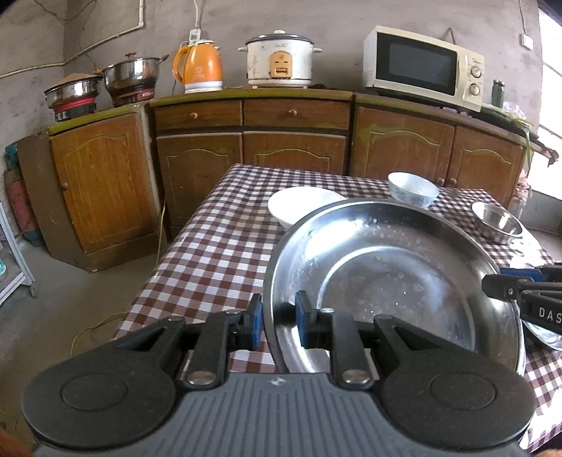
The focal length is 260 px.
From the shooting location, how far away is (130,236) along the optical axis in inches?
40.72

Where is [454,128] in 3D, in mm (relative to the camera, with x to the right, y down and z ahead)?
(620, -393, 719)

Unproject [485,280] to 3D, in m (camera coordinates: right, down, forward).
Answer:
(0.164, 0.033, 0.161)

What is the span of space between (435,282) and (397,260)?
1.55 inches

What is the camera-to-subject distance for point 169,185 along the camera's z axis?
1.027 metres

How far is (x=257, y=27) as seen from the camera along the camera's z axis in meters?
1.010

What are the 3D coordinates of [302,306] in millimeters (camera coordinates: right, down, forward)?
(10, 31, 120)

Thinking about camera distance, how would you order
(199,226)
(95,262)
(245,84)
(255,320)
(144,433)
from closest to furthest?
(144,433) → (255,320) → (199,226) → (95,262) → (245,84)

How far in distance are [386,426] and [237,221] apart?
1.585 feet

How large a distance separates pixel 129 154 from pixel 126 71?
1.350 ft

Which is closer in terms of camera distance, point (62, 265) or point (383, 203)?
point (383, 203)

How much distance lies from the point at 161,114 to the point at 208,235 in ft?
2.332

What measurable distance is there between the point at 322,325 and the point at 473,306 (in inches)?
6.16

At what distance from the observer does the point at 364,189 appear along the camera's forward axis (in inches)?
25.98

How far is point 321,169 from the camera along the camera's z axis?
906 mm

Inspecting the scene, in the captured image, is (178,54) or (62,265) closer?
(178,54)

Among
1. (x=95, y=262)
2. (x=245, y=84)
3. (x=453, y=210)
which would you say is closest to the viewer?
(x=453, y=210)

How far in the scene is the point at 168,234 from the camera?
116.2 centimetres

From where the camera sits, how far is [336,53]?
103.8 cm

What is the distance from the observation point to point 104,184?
862 millimetres

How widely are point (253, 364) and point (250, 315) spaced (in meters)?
0.187

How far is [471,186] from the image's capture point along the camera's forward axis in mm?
810

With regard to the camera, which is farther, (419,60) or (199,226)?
(419,60)
